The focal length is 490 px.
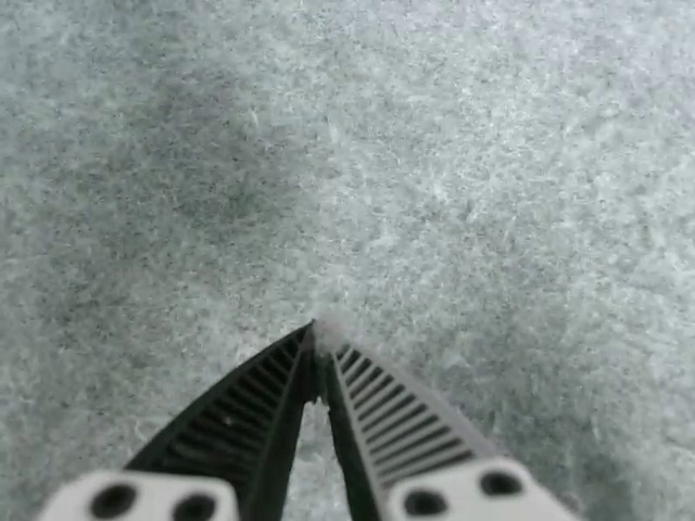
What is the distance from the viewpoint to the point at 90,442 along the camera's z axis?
0.610 feet

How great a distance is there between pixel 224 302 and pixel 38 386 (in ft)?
0.249

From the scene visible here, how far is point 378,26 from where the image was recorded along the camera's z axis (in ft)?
0.774

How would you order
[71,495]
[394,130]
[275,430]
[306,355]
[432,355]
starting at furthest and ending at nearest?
[394,130]
[432,355]
[306,355]
[275,430]
[71,495]

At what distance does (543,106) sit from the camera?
234mm

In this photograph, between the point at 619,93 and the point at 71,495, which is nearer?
the point at 71,495

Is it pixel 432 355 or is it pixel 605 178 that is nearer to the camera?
pixel 432 355

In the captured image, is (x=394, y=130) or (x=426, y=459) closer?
(x=426, y=459)

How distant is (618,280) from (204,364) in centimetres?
18.1

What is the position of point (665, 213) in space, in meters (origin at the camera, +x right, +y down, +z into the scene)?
(0.147, -0.022, 0.228)

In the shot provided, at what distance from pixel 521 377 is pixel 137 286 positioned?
16.3cm

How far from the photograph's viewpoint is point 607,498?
0.197 metres

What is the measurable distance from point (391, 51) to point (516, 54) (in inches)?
2.43

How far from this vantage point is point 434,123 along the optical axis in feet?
0.744

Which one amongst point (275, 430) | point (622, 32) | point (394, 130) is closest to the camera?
point (275, 430)

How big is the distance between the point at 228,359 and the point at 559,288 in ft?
0.474

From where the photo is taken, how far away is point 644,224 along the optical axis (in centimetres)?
22.5

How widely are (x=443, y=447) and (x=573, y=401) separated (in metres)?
0.146

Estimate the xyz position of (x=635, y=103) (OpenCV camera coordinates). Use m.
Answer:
(0.141, -0.076, 0.240)

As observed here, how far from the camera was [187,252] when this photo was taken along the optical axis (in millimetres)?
204

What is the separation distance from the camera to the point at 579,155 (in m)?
0.230

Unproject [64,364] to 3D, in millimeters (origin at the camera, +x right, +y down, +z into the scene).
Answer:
(-110, 40, 191)

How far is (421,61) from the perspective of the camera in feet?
0.767
